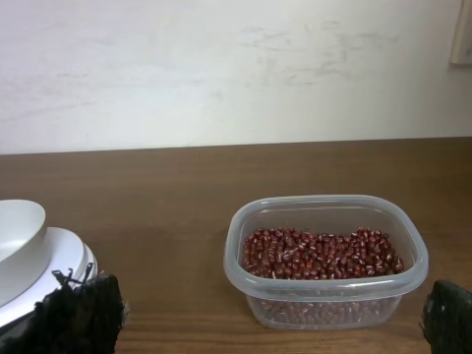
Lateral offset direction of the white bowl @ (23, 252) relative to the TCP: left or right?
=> left
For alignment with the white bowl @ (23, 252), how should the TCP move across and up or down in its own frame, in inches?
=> 8.1 to the left and 3.5 down
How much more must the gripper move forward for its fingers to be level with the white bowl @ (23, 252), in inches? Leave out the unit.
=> 5.2
